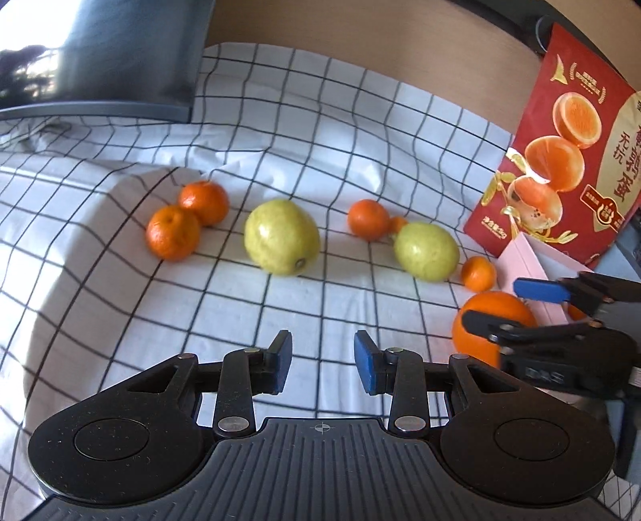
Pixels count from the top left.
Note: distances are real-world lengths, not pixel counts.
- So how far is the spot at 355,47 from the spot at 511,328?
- approx. 34.9 cm
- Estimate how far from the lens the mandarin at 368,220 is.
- approx. 30.5 cm
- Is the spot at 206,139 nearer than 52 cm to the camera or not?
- yep
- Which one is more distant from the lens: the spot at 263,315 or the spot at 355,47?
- the spot at 355,47
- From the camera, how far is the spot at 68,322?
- approx. 14.9 cm
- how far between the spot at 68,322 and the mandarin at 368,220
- approx. 28.5 cm
